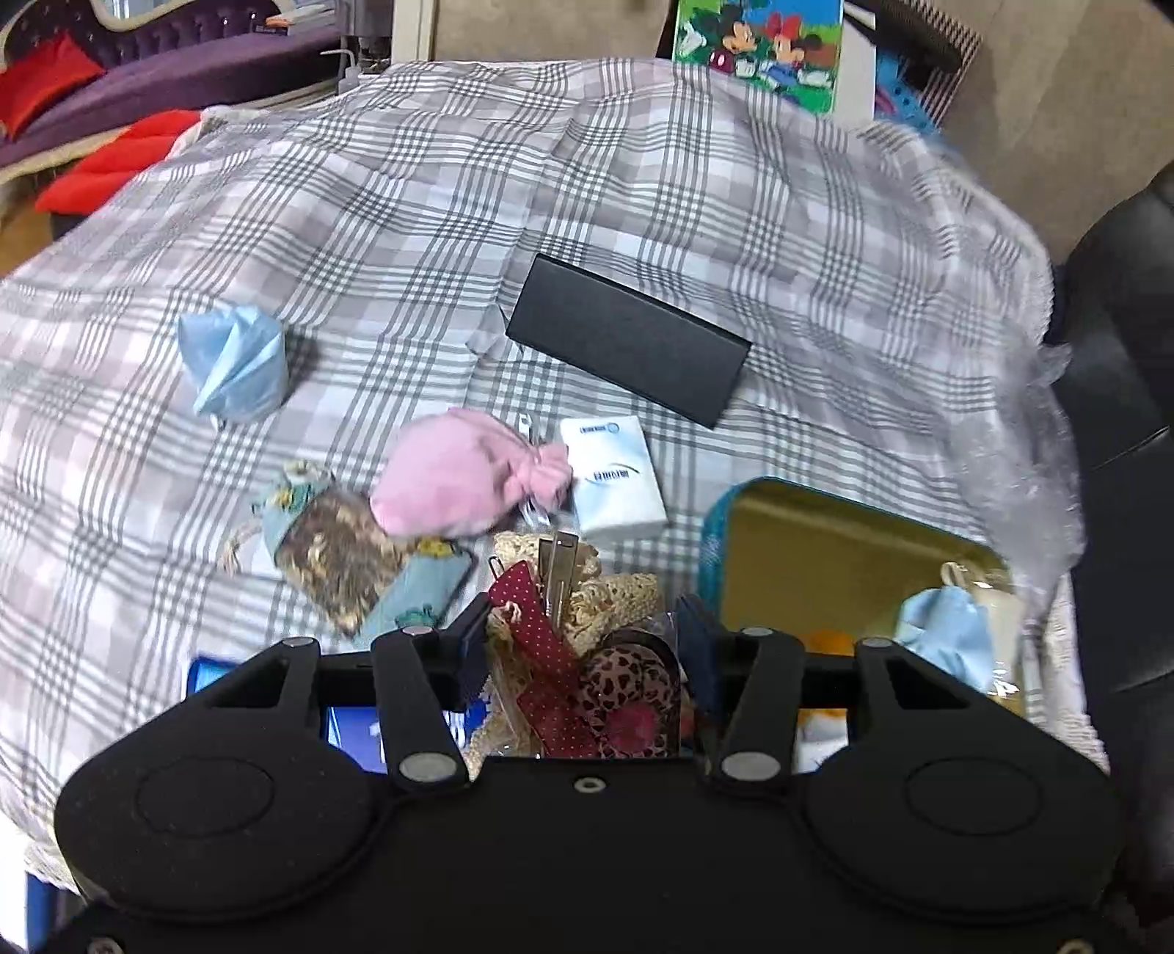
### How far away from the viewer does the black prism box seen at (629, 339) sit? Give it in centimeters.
37.0 cm

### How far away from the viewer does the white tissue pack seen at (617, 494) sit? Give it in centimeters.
31.1 cm

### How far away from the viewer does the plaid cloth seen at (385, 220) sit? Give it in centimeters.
45.1 cm

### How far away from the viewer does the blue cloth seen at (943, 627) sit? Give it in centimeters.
30.2 cm

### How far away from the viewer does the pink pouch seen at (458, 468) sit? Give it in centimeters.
27.6 cm

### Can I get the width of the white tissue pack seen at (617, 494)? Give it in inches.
1.9 in

